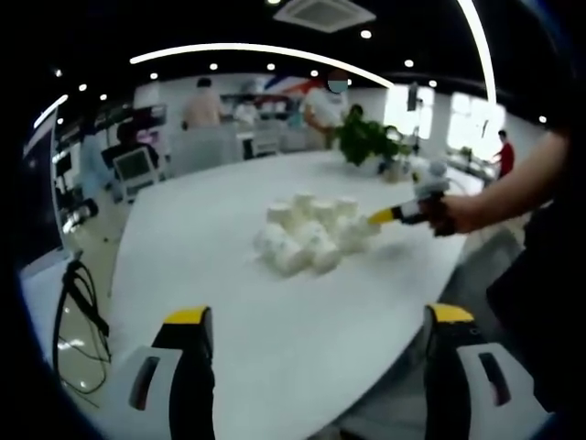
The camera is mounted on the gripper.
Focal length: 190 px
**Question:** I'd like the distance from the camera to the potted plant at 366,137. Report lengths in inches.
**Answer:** 30.2

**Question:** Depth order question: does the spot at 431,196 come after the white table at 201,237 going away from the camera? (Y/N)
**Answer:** N.

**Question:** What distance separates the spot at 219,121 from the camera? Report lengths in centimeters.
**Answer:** 199.4

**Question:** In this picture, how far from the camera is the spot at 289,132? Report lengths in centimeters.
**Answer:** 286.6

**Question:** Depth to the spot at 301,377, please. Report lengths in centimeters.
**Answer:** 19.0

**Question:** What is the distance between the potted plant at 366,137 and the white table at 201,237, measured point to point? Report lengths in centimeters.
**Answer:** 73.6

